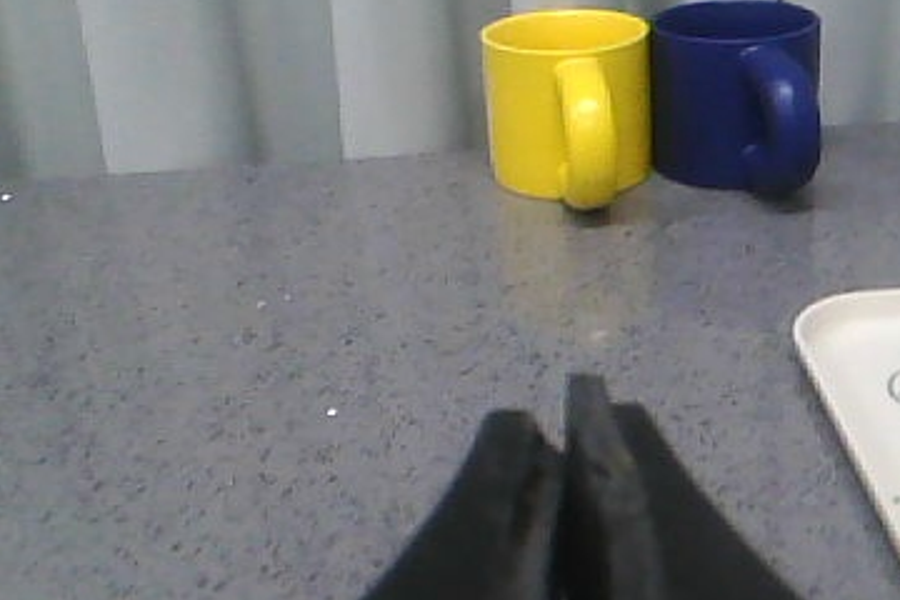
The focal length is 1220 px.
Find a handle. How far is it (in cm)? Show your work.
Position in the image: (783, 158)
Endpoints: (779, 50), (783, 193)
Apparent size = √((783 - 779)² + (193 - 50)²) = 143 px
Actual size ≈ 6.9 cm
Distance from the camera = focal length × actual size / apparent size = 1220 × 6.9 / 143 = 58.9 cm
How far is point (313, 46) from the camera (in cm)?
70.9
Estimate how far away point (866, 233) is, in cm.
57.5
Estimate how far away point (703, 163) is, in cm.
63.3
